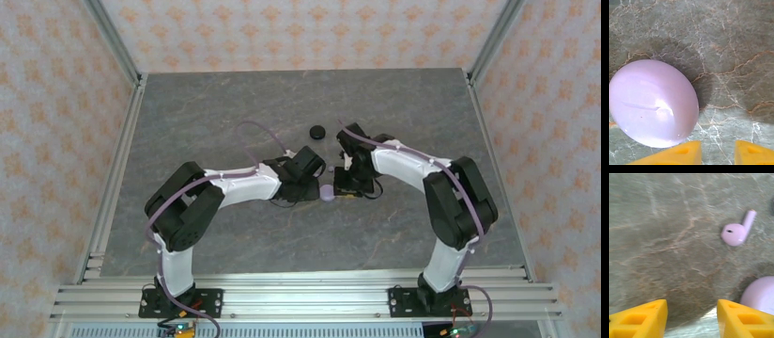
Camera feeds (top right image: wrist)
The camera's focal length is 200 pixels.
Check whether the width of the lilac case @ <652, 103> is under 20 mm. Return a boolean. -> false
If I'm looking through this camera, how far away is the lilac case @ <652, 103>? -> approximately 9.1 cm
